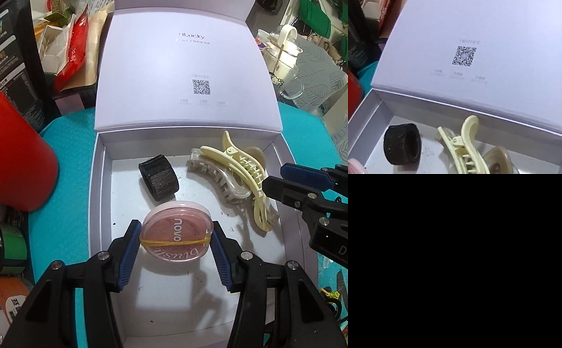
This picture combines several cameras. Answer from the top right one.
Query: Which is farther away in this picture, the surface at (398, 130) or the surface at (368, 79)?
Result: The surface at (368, 79)
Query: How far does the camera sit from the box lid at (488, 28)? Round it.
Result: 0.18 metres
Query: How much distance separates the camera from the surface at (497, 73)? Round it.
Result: 0.16 metres
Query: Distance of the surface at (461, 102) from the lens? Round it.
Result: 0.17 metres
